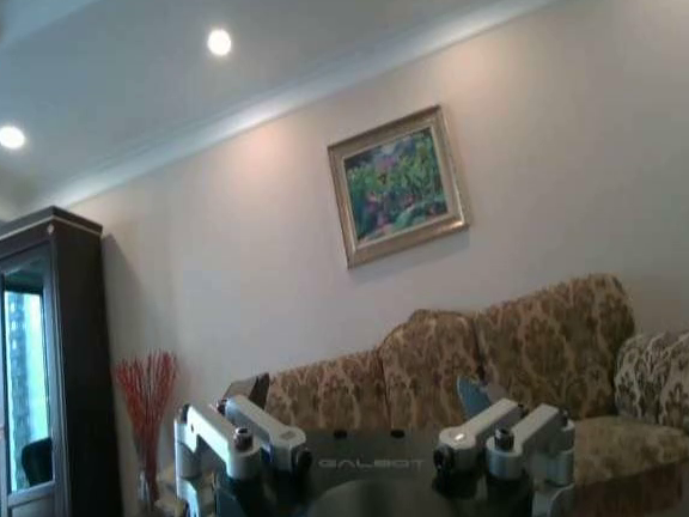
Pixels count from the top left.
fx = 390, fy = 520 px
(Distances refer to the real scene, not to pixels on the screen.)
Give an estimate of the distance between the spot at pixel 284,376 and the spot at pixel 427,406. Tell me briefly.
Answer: Close to 2.7 ft.
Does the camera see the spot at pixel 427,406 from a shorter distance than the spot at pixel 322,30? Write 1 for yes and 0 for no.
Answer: 1
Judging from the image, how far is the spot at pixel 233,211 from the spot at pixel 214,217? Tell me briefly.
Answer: My estimate is 0.5 ft.
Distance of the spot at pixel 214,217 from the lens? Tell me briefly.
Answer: Approximately 9.2 ft.
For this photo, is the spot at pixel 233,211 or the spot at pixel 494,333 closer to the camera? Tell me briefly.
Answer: The spot at pixel 494,333 sits closer.
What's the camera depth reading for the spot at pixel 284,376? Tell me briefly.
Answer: Approximately 7.4 ft.
